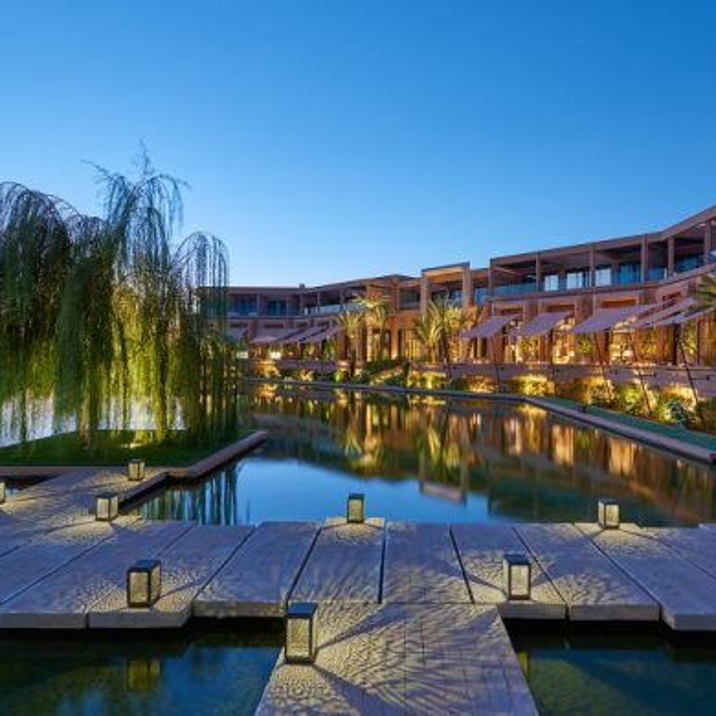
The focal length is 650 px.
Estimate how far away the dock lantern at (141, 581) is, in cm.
541.0
